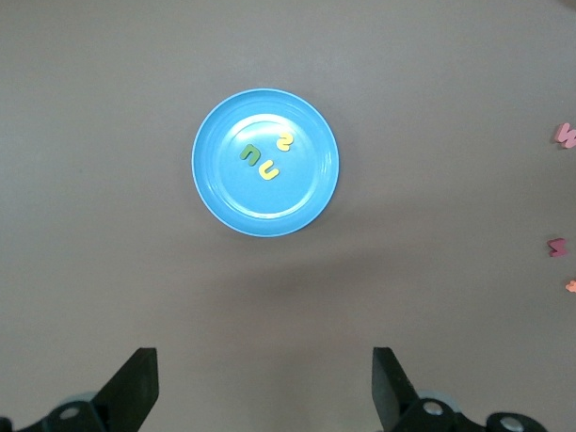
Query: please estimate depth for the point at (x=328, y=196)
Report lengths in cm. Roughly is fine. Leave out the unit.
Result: 50
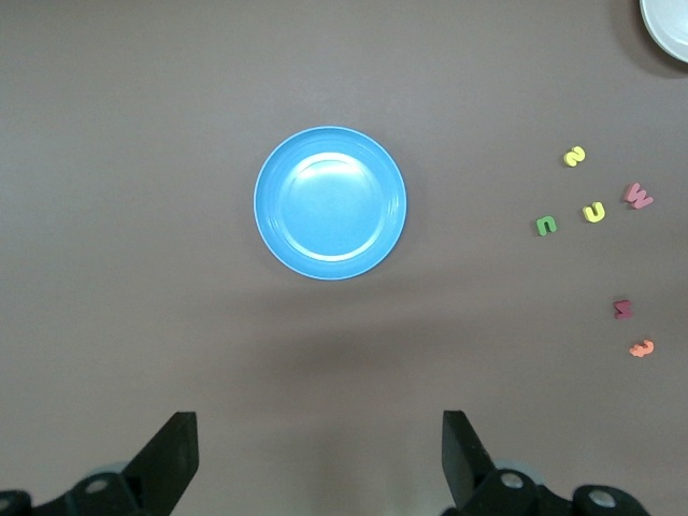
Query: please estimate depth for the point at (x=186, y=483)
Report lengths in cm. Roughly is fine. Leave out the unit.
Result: 14
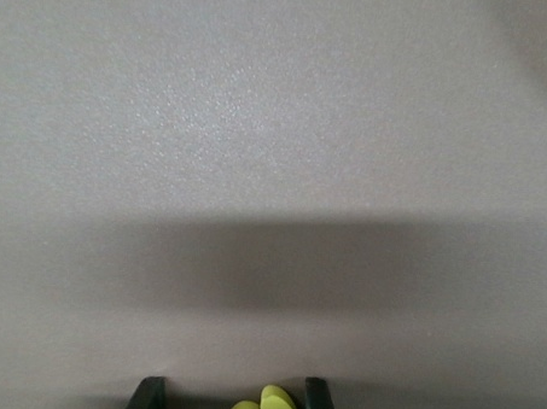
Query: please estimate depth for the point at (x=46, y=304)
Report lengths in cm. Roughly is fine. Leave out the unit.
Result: 15
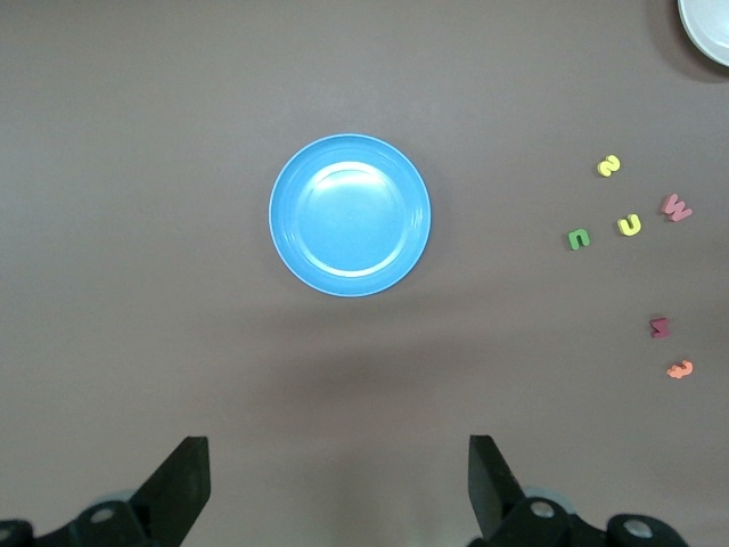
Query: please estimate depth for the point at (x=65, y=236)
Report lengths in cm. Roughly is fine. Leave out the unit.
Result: 57
